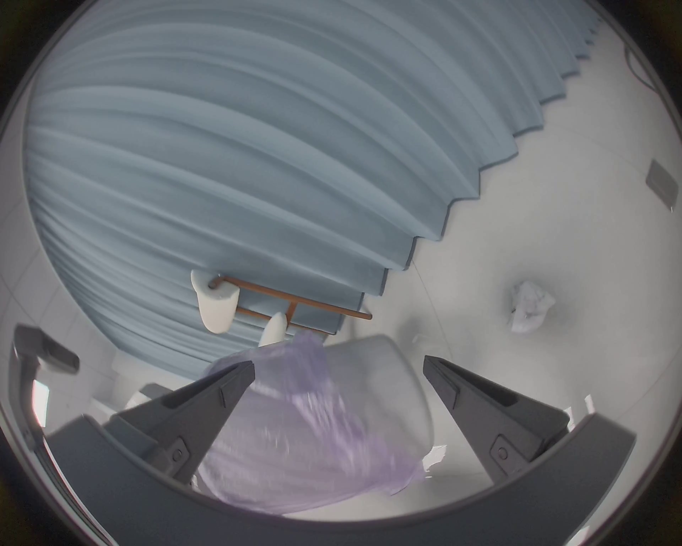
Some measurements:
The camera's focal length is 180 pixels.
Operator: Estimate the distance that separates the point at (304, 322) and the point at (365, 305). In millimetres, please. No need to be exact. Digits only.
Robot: 354
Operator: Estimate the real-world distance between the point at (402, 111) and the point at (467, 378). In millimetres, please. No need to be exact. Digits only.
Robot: 562
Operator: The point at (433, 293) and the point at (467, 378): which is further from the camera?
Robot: point at (433, 293)
